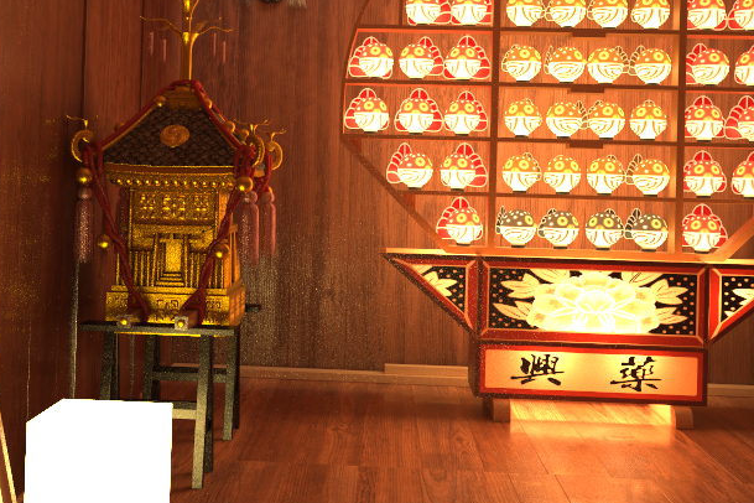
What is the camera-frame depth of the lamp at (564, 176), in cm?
438.2
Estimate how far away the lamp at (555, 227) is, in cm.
438.0
